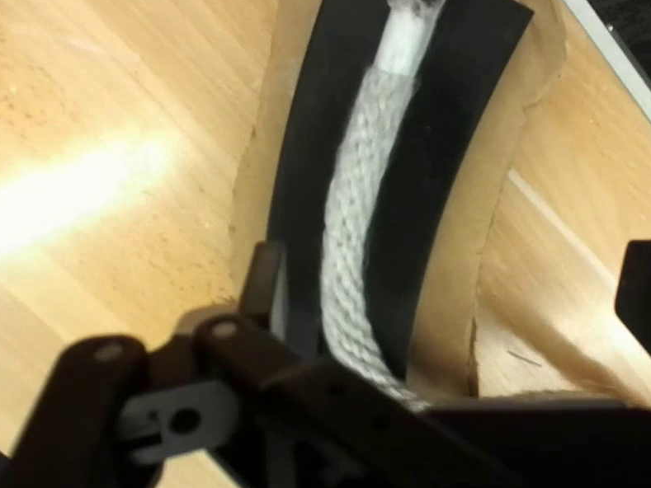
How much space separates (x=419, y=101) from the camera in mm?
232

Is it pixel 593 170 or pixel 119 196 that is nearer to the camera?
pixel 593 170

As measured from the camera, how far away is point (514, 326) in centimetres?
29.9

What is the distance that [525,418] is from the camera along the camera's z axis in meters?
0.092

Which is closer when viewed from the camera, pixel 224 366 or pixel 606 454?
pixel 606 454

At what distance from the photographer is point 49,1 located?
303mm

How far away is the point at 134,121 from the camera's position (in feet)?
1.032

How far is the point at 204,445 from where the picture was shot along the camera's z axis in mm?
117

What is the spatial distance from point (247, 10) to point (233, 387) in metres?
0.220

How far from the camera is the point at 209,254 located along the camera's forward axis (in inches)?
13.00

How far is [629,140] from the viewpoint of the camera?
259mm

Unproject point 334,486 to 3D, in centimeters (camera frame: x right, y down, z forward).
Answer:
(0.1, 3.4, 8.6)

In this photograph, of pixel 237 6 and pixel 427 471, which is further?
pixel 237 6

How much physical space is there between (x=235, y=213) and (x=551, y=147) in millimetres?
157

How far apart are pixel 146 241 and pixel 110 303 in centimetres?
4.9

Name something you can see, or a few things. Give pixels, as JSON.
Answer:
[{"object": "rope", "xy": [355, 190]}]

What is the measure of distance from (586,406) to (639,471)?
0.59 inches

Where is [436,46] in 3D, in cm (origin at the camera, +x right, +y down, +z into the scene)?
(4.2, -7.5, 22.8)
